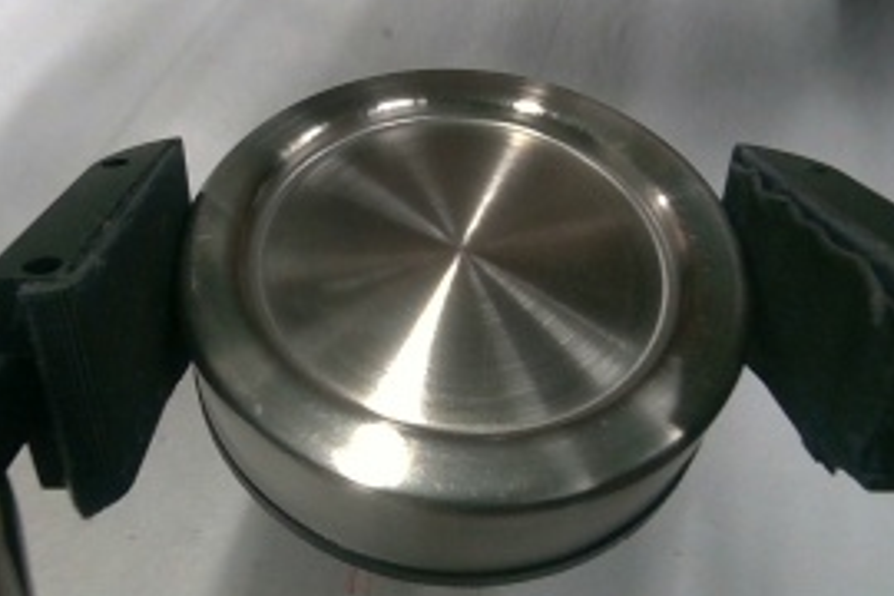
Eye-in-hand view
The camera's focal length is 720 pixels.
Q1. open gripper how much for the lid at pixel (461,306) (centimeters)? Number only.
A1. 6.6

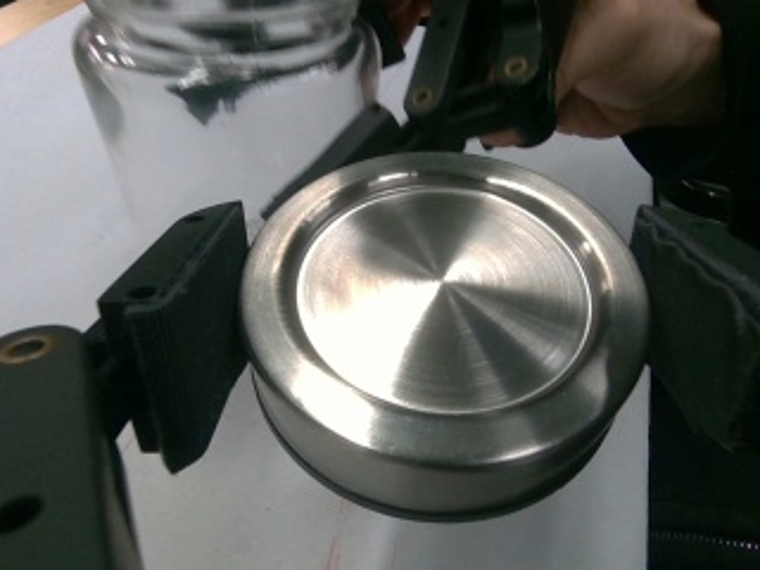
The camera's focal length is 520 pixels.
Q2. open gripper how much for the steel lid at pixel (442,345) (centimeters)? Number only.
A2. 6.7

